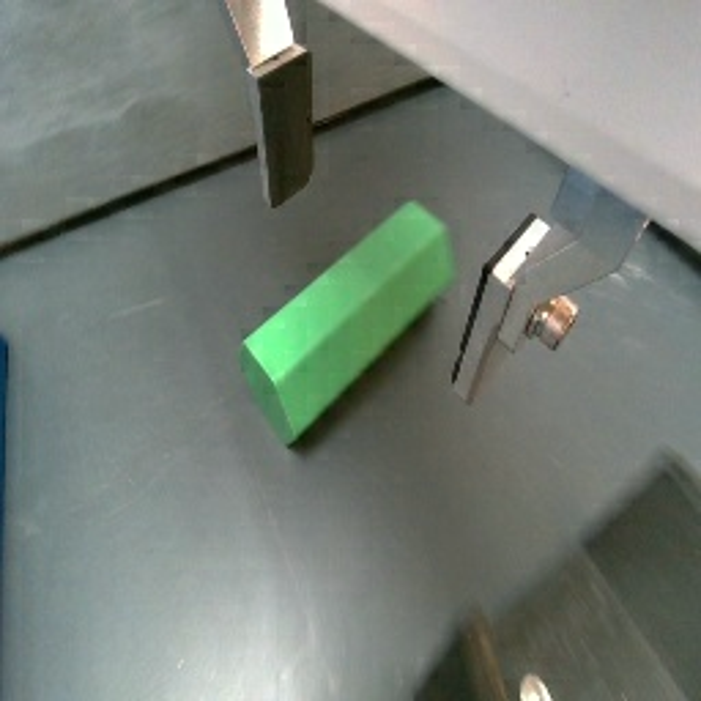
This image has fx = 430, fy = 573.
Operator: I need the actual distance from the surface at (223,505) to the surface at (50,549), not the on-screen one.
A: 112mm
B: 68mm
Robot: B
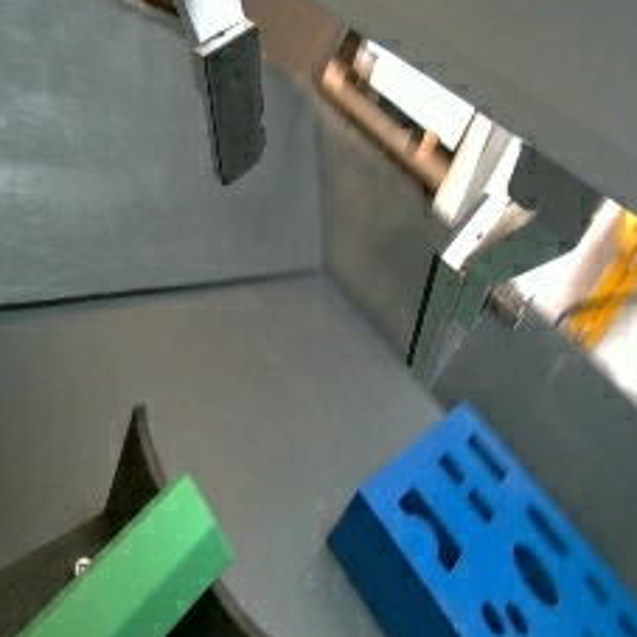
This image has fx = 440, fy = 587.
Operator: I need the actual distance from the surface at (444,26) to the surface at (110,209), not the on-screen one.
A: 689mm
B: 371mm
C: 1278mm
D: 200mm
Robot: B
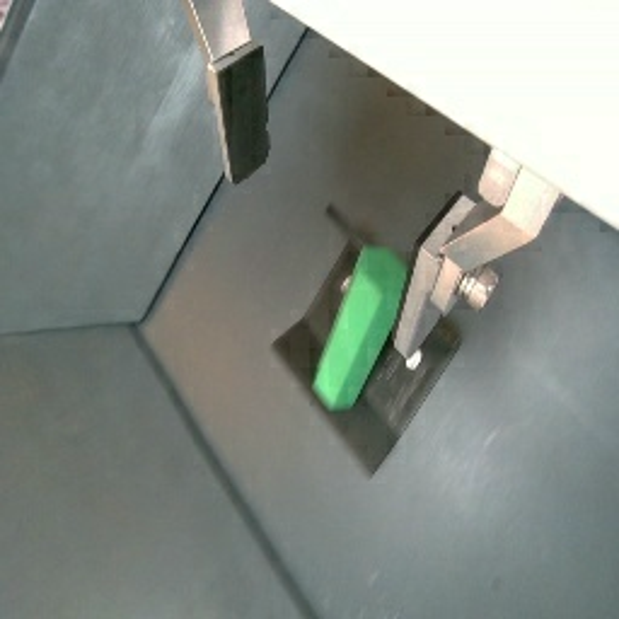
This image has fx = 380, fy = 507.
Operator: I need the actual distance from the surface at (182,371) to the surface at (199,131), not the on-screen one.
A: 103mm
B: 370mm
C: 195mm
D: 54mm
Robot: C
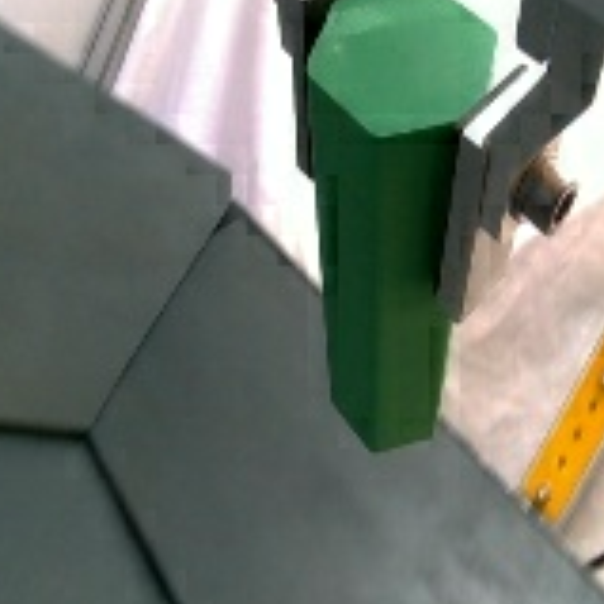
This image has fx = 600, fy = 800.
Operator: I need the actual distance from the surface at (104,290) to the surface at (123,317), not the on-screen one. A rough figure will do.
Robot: 22mm.
